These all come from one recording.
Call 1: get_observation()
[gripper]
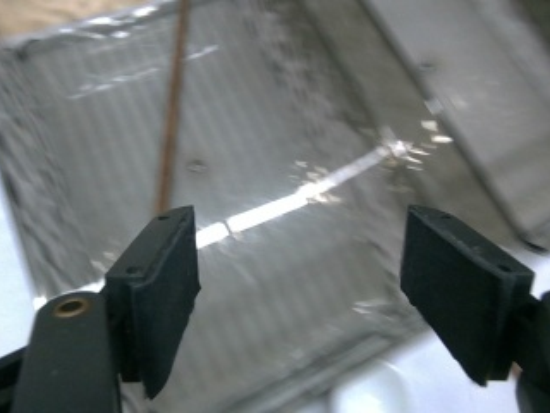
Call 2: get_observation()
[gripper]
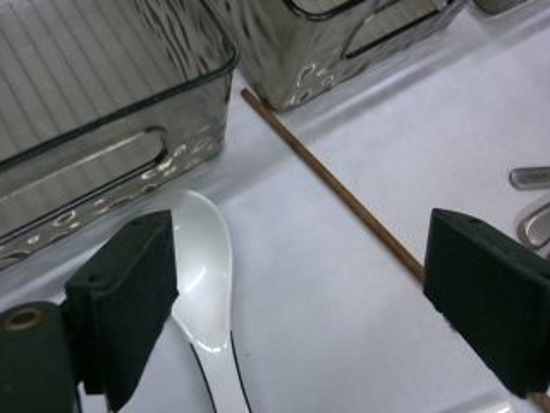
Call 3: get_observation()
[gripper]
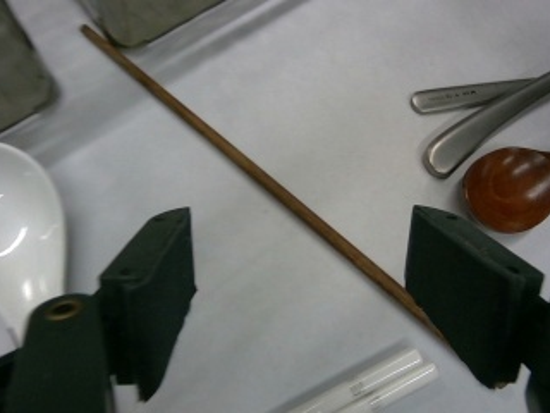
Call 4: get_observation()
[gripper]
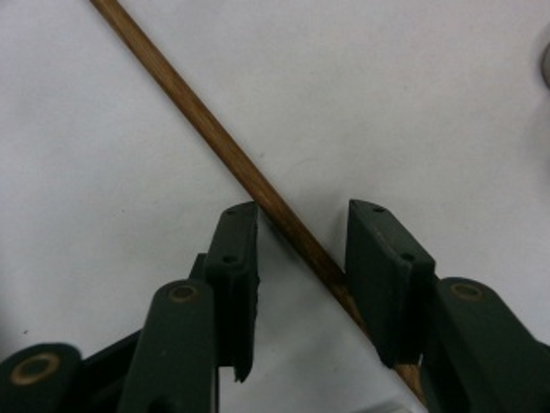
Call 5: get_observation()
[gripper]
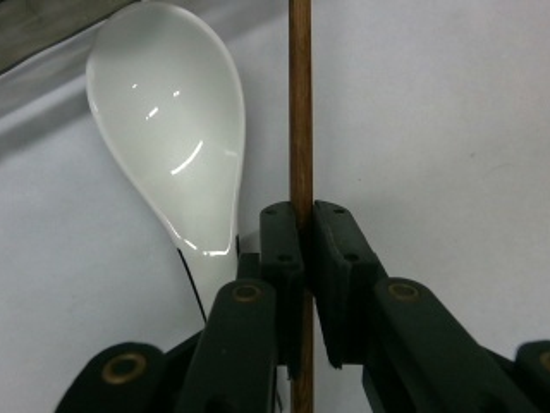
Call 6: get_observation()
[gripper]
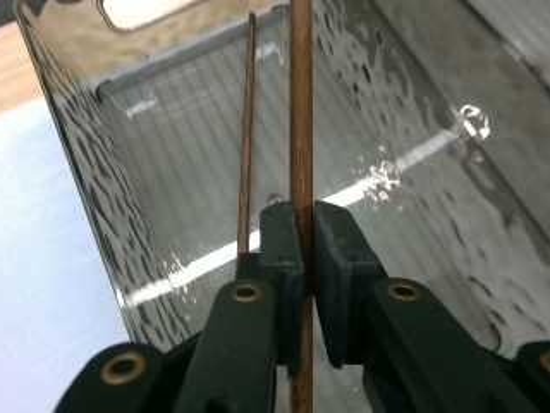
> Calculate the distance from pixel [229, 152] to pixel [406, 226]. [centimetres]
11.5
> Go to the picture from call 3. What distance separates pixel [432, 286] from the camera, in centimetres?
9.1
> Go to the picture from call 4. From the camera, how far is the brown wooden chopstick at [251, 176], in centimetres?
10.7
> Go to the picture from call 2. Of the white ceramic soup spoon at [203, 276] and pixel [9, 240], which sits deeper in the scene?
white ceramic soup spoon at [203, 276]
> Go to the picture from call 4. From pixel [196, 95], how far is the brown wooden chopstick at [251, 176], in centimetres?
2.7
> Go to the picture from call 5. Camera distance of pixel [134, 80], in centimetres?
10.4
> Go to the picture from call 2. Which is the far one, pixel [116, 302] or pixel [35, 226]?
pixel [35, 226]
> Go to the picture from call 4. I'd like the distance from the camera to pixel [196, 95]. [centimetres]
10.4
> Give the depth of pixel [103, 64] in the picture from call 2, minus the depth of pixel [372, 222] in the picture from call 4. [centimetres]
12.1
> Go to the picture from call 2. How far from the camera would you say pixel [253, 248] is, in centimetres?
19.1
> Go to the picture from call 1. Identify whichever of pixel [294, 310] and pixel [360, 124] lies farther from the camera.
pixel [360, 124]
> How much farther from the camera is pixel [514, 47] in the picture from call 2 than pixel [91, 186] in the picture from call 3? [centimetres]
10.0
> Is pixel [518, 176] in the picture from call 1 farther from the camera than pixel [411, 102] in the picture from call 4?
yes
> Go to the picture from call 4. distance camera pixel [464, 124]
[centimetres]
11.2
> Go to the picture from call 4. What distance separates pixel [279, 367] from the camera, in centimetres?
11.5
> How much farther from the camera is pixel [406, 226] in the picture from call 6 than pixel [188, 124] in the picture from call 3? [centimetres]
4.0
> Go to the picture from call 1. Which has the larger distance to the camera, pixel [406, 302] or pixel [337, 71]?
pixel [337, 71]
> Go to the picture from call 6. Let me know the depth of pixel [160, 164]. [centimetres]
23.3
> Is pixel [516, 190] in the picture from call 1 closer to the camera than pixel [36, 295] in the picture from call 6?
no
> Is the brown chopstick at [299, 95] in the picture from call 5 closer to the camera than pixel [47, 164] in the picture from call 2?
yes
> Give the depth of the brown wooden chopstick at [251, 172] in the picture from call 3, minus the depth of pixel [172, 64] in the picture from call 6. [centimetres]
-8.0
